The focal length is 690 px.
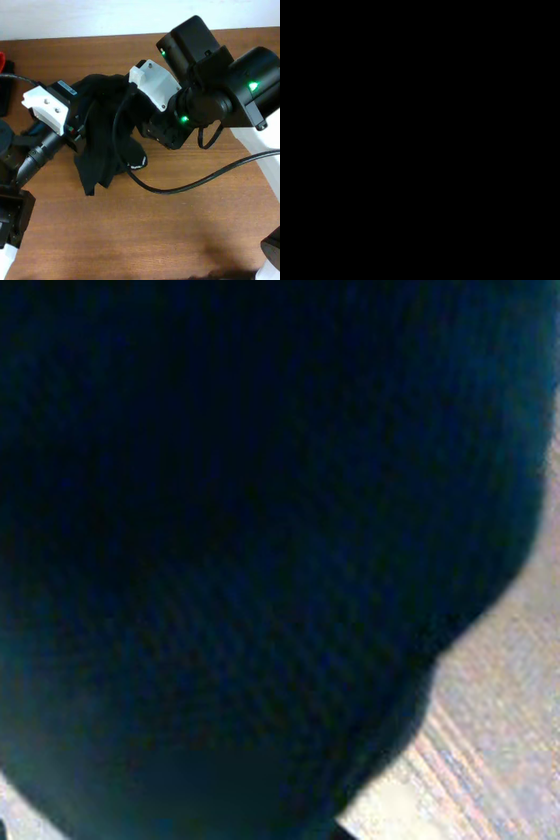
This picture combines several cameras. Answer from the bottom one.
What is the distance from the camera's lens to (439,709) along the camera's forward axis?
435 mm

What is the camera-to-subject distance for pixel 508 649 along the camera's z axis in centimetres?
44.1

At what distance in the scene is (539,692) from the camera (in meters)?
0.441

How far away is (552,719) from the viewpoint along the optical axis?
0.440 m

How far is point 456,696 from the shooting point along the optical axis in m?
0.436
